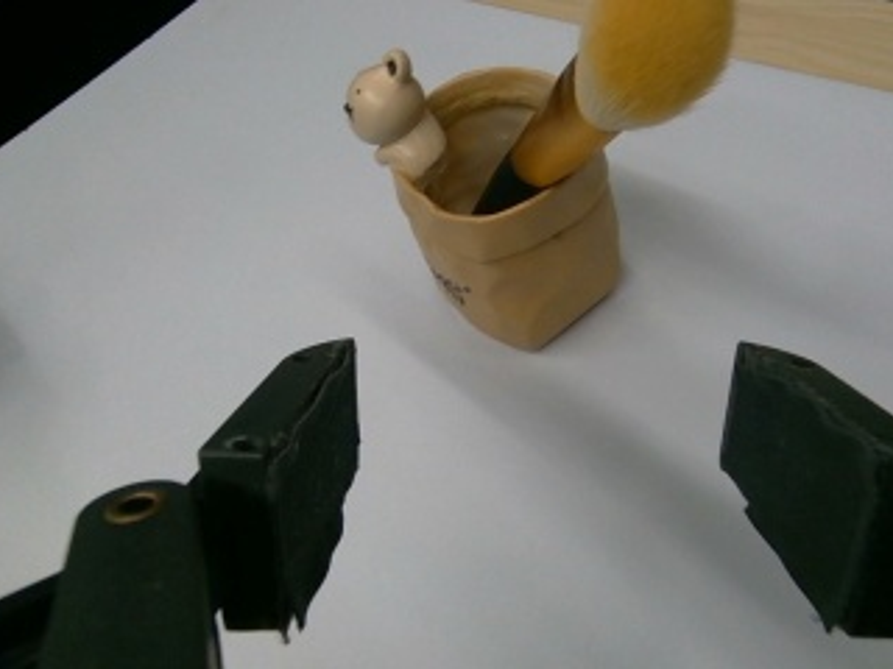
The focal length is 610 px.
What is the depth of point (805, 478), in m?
0.08
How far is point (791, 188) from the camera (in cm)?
25.1
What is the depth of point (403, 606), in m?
0.20
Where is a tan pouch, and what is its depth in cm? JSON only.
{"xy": [520, 260], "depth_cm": 20.0}
